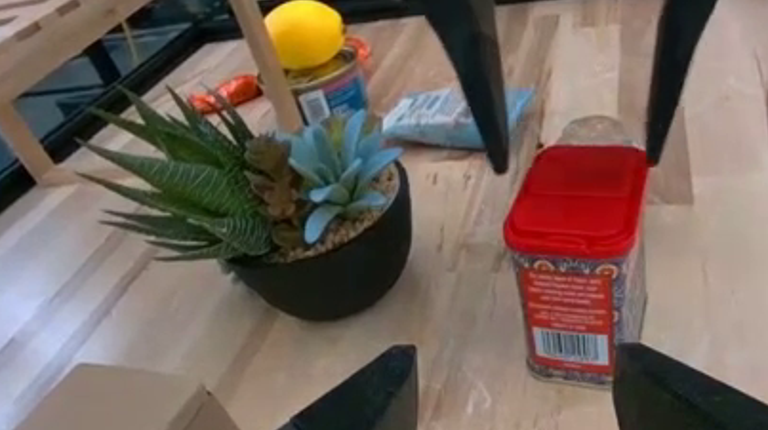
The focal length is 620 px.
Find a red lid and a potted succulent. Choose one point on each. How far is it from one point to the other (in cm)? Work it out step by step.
Red lid: pixel (578, 208), depth: about 22.9 cm
Potted succulent: pixel (284, 206), depth: about 27.1 cm
Gap in the image plane: about 12.0 cm
Depth gap = 27.1 - 22.9 = 4.2 cm
Straight-line distance = sqrt(gap in the image plane^2 + depth gap^2) = sqrt(12.0^2 + 4.2^2) = 12.7 cm
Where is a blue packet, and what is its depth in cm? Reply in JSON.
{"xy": [429, 120], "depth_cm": 44.2}
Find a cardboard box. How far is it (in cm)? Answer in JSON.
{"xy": [128, 429], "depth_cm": 15.6}
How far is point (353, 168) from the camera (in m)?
0.270
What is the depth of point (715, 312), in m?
0.286
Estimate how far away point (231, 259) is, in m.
0.296
